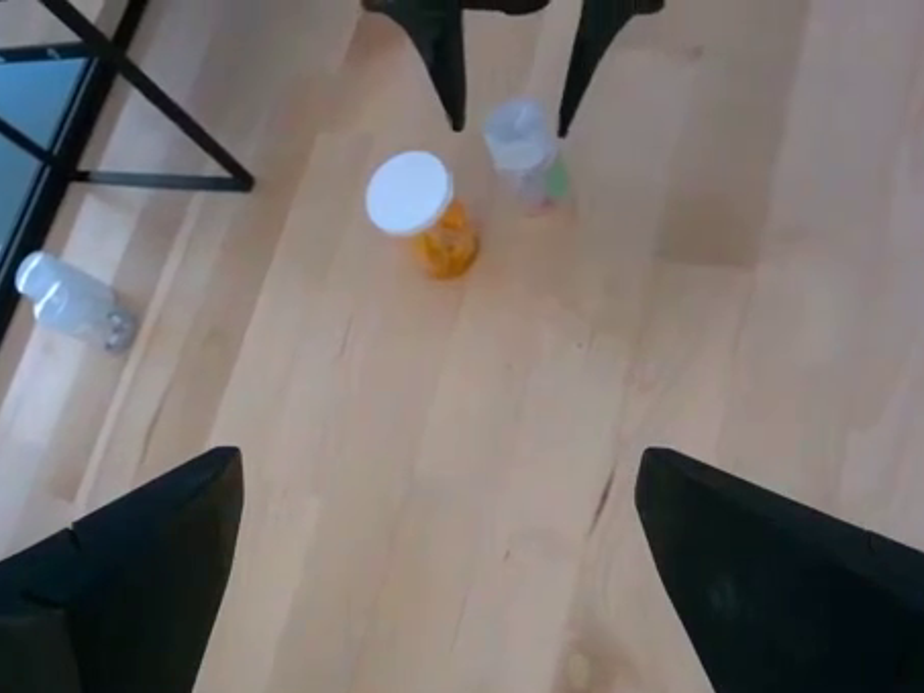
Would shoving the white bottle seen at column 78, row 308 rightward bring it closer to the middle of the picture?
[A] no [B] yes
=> B
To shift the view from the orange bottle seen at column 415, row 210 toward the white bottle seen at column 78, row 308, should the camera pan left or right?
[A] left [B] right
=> A
